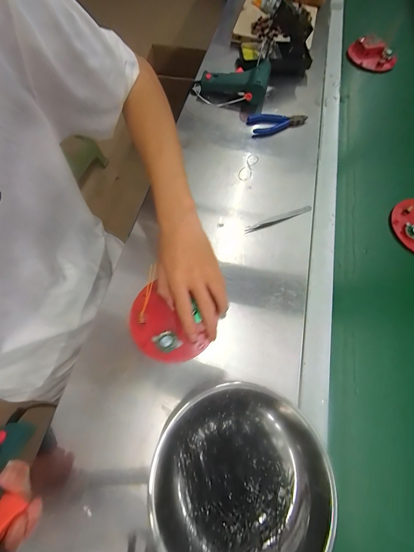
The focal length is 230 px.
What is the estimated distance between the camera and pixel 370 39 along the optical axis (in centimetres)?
60.4

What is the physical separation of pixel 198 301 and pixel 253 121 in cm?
43.0

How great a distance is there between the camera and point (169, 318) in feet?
1.151

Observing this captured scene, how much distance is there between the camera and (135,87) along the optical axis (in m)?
0.312

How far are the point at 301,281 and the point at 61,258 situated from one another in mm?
391

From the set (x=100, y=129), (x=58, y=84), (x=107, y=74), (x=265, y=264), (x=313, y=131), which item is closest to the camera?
(x=58, y=84)

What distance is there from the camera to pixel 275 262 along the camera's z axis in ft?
1.298

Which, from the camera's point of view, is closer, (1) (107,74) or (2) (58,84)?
(2) (58,84)

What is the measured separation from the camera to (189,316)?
306mm

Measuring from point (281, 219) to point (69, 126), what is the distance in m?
0.347

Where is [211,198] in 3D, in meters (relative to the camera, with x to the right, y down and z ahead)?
(0.009, -0.142, 0.425)

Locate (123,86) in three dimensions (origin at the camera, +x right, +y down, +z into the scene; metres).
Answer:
(-0.104, -0.236, 0.290)

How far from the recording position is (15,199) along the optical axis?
0.257 m

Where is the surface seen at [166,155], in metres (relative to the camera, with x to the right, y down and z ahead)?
(-0.056, -0.167, 0.323)

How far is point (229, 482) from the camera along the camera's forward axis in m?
0.262

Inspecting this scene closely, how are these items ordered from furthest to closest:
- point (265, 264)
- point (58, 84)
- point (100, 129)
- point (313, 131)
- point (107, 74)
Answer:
1. point (313, 131)
2. point (265, 264)
3. point (100, 129)
4. point (107, 74)
5. point (58, 84)

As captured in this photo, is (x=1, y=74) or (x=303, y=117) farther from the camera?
(x=303, y=117)

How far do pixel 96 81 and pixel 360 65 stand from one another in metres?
0.667

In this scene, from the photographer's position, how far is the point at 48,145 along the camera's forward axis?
28.0 cm

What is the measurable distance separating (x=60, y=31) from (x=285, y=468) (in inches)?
20.01

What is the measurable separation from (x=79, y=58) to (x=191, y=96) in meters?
0.361

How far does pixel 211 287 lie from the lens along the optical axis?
12.04 inches

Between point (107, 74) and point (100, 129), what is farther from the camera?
point (100, 129)
